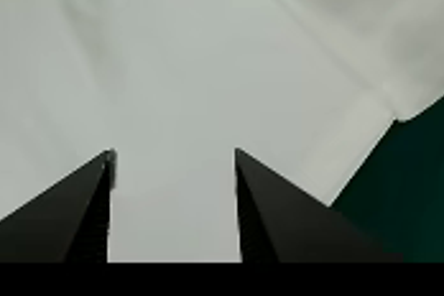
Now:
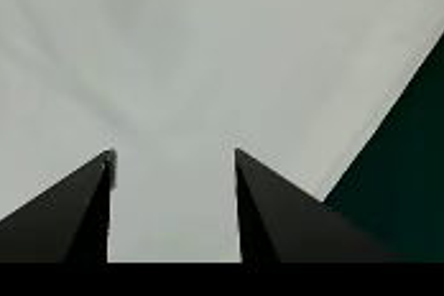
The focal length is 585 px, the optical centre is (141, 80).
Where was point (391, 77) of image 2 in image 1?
[332, 186]
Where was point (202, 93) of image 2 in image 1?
[183, 184]
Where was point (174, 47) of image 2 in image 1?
[162, 147]
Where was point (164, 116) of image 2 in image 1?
[151, 199]
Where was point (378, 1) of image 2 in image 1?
[323, 128]
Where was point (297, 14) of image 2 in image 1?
[260, 131]
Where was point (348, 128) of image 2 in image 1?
hidden
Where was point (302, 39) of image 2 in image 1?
[264, 151]
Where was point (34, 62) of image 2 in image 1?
[44, 148]
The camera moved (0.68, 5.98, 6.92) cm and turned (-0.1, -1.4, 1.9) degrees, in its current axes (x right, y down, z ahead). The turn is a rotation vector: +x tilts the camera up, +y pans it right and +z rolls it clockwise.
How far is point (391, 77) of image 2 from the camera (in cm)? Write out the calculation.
In image 1: (332, 186)
Lens distortion: small
Corrected for the turn = (332, 186) rotated by (0.1, 1.4, -1.9) degrees = (351, 179)
Parallax in y = 179 - 77 = 102 px
Pixels from centre = 179 - 80 = 99 px
Depth = (focal length × move down - pixels from centre × move ahead) / parallax = (585 × 5.98 - 99 × 6.92) / 102 = (3498.3 - 685.08) / 102 = 2813.22 / 102 = 27.6 cm
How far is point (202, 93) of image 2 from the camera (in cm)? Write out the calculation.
In image 1: (183, 184)
Lens distortion: small
Corrected for the turn = (183, 184) rotated by (0.1, 1.4, -1.9) degrees = (201, 181)
Parallax in y = 181 - 93 = 88 px
Pixels from centre = 181 - 80 = 101 px
Depth = (focal length × move down - pixels from centre × move ahead) / parallax = (585 × 5.98 - 101 × 6.92) / 88 = (3498.3 - 698.92) / 88 = 2799.38 / 88 = 31.8 cm
